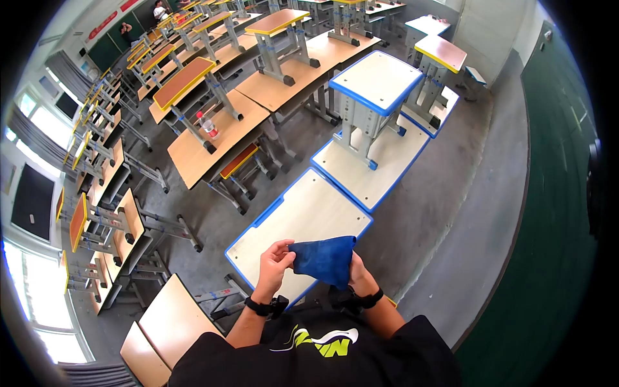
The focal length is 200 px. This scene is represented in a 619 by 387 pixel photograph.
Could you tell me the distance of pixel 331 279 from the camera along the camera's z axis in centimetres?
40.3

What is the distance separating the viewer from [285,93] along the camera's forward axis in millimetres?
1155

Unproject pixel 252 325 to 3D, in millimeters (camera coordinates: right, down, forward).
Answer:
(-121, 327, 388)

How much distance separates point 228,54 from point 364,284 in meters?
1.933

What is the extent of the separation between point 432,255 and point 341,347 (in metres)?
1.487

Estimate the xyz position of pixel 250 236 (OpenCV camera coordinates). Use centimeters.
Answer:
(-23.0, 20.4, 85.2)

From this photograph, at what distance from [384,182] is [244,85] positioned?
1.122 meters

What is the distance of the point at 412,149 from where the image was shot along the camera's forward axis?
91.3cm

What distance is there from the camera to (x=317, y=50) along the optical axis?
131.9 centimetres

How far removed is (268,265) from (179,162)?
1.012m

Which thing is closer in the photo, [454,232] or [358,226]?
[358,226]

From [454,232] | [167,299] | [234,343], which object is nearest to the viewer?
[234,343]

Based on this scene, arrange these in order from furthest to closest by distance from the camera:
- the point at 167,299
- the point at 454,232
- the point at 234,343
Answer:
the point at 454,232, the point at 167,299, the point at 234,343

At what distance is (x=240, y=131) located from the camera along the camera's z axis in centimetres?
108.9

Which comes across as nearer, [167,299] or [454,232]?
[167,299]

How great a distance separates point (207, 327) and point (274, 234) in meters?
0.621

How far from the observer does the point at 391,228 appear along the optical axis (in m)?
1.522

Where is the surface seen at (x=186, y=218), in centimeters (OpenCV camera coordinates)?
(-117.3, 28.2, 174.6)

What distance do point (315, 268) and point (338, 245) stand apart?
0.253ft

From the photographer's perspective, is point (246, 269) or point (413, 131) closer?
point (246, 269)

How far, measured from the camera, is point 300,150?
1756mm

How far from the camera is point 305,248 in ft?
1.497

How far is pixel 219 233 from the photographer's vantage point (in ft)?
5.359
